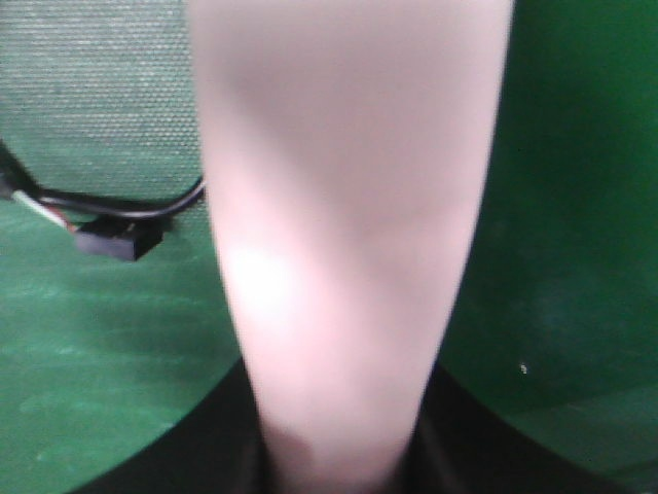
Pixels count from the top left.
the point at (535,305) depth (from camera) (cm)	15
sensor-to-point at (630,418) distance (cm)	17
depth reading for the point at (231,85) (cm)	6
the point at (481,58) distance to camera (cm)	7
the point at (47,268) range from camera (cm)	14
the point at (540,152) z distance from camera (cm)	13
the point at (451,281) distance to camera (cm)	8
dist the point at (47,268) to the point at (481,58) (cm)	13
